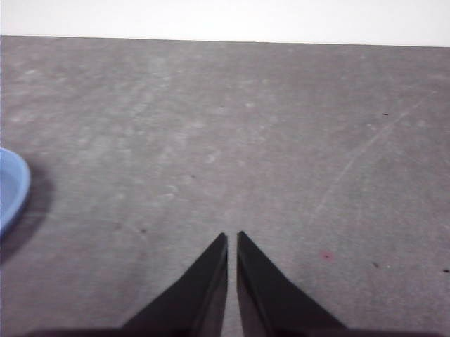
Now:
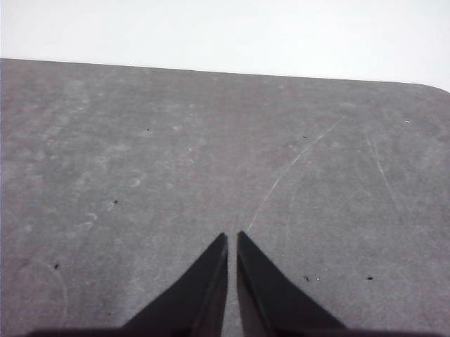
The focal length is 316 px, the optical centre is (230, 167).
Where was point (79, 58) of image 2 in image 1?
[160, 35]
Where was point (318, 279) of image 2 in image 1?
[388, 266]
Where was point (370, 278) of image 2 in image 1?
[446, 271]
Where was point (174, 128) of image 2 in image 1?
[247, 105]
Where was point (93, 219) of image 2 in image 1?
[174, 191]
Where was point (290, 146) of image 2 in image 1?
[368, 124]
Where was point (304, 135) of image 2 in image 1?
[385, 113]
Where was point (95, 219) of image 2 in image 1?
[175, 191]
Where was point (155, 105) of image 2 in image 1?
[229, 81]
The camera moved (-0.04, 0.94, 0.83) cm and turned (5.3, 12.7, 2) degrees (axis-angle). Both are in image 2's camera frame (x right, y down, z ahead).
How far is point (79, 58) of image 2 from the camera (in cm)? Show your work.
Match in image 1: (160, 35)
Lens distortion: small
With the camera's turn undone = (160, 35) rotated by (-5.3, -12.7, -2) degrees = (81, 63)
Disparity in y = 63 - 58 = 5 px, too small to triangulate
Depth ≈ 67.2 cm
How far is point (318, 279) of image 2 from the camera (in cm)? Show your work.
Match in image 1: (388, 266)
Lens distortion: small
With the camera's turn undone = (388, 266) rotated by (-5.3, -12.7, -2) degrees = (315, 285)
Disparity in y = 285 - 279 = 6 px, too small to triangulate
Depth ≈ 25.8 cm
